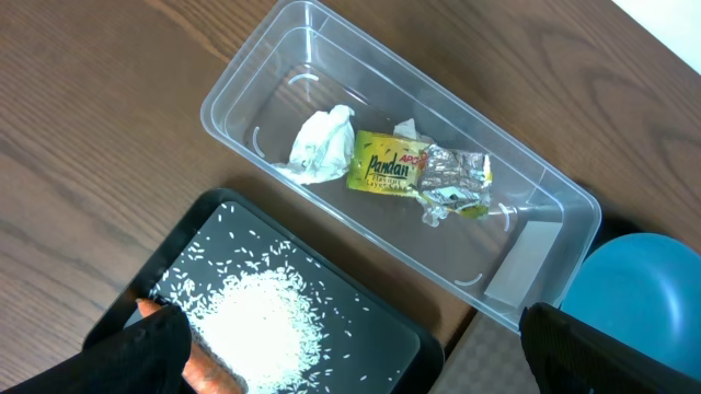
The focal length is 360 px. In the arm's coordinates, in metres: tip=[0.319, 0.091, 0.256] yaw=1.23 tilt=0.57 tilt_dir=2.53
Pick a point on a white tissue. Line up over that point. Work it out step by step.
White tissue: pixel (322, 147)
Going straight down, the gripper lands at: (307, 254)
Gap right in the picture: about 0.010 m
Gap up in the picture: about 0.099 m
Picture right, in the arm's axes = (cos(yaw), sin(yaw)) = (cos(1.23), sin(1.23)) = (0.334, 0.942)
Picture up, in the arm's axes = (-sin(yaw), cos(yaw)) = (-0.942, 0.334)
Move = gap right * picture right + gap up * picture up = 0.010 * (0.334, 0.942) + 0.099 * (-0.942, 0.334) = (-0.090, 0.042) m
New position = tip + move = (0.319, 0.091) + (-0.090, 0.042) = (0.229, 0.133) m
Distance to move = sqrt((-0.090)^2 + 0.042^2) = 0.099 m
Lined up to begin with (within 0.02 m)? 0.099 >= 0.02, so no
